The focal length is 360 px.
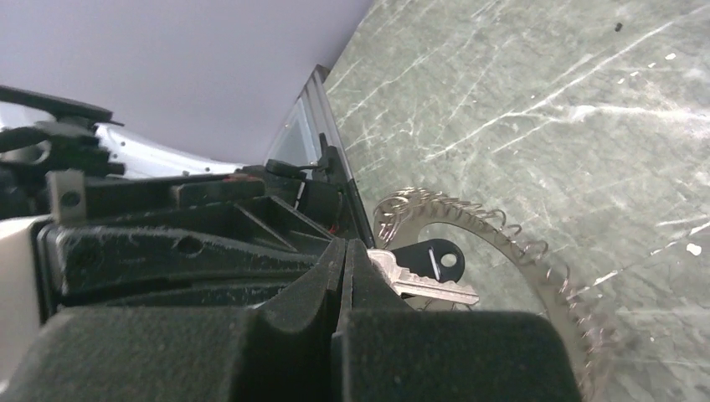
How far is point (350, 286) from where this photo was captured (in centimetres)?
9.2

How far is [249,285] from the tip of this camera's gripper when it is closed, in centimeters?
4.5

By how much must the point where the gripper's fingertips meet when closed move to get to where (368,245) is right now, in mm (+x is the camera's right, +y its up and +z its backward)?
(15, -41, -319)

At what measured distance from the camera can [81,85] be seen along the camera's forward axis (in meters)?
0.592

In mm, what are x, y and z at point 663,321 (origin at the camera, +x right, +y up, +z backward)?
(186, -75, -221)

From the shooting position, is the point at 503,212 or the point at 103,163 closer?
the point at 103,163

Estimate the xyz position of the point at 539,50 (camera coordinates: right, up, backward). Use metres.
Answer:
(0.158, 0.132, -0.320)

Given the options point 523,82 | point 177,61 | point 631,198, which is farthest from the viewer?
point 177,61

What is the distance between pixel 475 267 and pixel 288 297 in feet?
0.930

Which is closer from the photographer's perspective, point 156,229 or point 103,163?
point 156,229

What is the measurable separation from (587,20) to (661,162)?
0.132 m

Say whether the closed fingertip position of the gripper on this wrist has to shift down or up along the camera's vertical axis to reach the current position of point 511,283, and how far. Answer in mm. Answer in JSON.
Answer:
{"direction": "down", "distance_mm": 52}

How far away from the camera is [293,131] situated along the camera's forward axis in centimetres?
72.1

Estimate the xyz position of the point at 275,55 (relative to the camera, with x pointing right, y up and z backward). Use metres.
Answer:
(-0.152, 0.255, -0.644)

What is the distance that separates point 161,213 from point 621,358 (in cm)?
28.6

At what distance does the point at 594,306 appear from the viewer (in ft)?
0.829

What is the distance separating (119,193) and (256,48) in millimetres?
538

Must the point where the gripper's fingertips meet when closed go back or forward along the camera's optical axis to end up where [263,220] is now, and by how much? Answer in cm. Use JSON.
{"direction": "forward", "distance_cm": 4.7}

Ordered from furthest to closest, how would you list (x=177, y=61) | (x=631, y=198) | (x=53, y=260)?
1. (x=177, y=61)
2. (x=631, y=198)
3. (x=53, y=260)

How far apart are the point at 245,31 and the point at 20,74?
0.349 m

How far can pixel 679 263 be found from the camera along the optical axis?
0.722 feet

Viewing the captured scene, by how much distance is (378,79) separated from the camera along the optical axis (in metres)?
0.519

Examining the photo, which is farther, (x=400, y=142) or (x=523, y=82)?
(x=400, y=142)

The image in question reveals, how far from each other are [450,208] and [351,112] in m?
0.390

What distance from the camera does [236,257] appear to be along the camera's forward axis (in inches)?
5.93

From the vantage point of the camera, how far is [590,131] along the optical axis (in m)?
0.274

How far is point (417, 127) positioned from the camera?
435 mm
